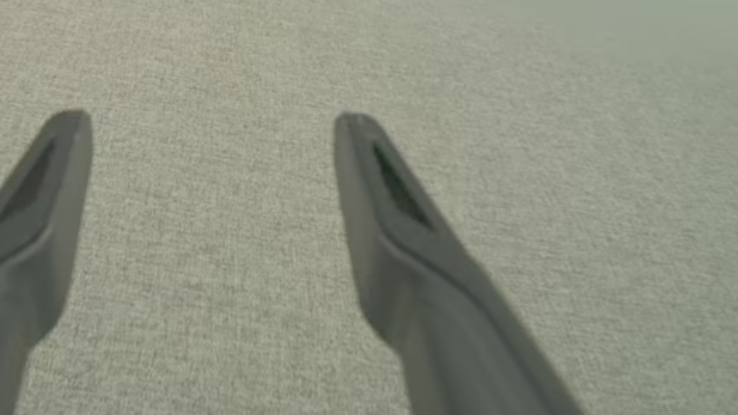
How far off is the point at (596, 238) from whoever took this picture? Use a full sentence.
Answer: In this image, the depth of the point at (596, 238) is roughly 29.9 centimetres.
I'd like to know the distance between the point at (596, 238) and the point at (170, 215). Use a full sentence.
Answer: The vector from the point at (596, 238) to the point at (170, 215) has a length of 16.7 centimetres.
Give me the depth of the point at (51, 172). Use a full sentence.
Answer: The camera sees the point at (51, 172) at a depth of 8.3 centimetres.
please estimate depth for the point at (231, 318)
Use a full sentence.
Answer: The z-distance from the camera to the point at (231, 318) is 21.7 centimetres.
Next: the point at (170, 215) or the point at (106, 56), which is closer to the camera? Use a full sentence.
Answer: Of the point at (170, 215) and the point at (106, 56), the lower depth value goes to the point at (170, 215).
Tell me the distance from the viewpoint to the point at (630, 303). Use a full sentence.
Answer: The point at (630, 303) lies at roughly 28.0 centimetres from the camera.
Report the depth value at the point at (560, 147). Use a full sentence.
Answer: The distance from the camera to the point at (560, 147) is 34.0 centimetres.
The point at (106, 56) from the point at (231, 318), distance? Use a full sentence.
Answer: The estimated distance from the point at (231, 318) to the point at (106, 56) is 14.3 centimetres.
